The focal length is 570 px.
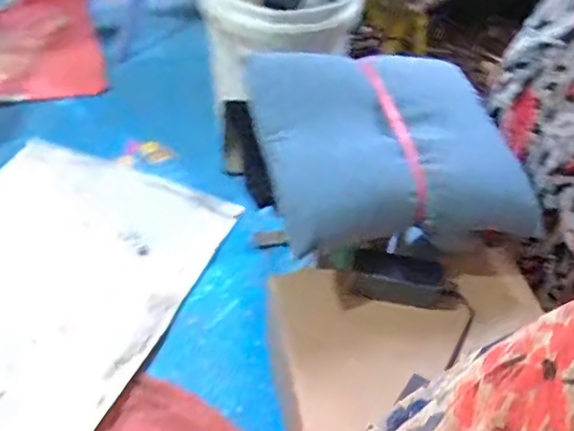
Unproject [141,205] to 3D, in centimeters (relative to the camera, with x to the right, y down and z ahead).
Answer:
(-29.9, -1.8, 120.8)

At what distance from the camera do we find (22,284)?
1070mm

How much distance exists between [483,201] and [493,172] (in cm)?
5.8

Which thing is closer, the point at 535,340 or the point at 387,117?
the point at 535,340

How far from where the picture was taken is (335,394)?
0.736m

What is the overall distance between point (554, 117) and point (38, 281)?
939mm

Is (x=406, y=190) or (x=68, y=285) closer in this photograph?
(x=406, y=190)

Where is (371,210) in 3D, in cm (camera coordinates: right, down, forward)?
(11.8, -0.7, 78.4)

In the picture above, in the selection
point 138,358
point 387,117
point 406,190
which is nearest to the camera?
point 406,190

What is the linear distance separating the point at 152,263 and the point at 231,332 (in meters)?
0.220

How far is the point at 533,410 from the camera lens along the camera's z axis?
0.157 metres

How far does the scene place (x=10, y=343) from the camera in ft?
3.161

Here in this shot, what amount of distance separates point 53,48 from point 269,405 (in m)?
1.155

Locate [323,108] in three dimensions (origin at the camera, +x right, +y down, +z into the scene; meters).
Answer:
(0.054, -0.152, 0.827)

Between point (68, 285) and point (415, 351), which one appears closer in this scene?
point (415, 351)

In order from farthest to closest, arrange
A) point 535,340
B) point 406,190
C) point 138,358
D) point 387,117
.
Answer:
1. point 138,358
2. point 387,117
3. point 406,190
4. point 535,340

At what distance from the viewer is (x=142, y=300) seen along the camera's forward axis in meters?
1.049

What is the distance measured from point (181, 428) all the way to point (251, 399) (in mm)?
114

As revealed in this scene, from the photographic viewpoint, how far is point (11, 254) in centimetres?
110.9

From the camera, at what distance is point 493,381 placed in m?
0.180

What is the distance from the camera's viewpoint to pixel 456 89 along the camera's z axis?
948mm

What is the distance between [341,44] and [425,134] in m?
0.396

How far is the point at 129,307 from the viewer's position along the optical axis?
1036mm
